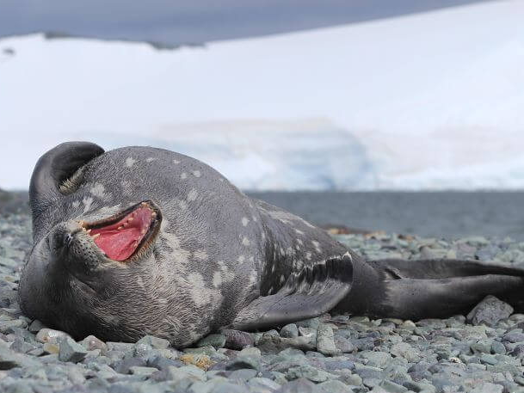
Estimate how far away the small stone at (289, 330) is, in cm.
840.6
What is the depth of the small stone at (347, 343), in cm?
807.0
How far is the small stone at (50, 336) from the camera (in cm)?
725.4
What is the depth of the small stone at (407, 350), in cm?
798.8
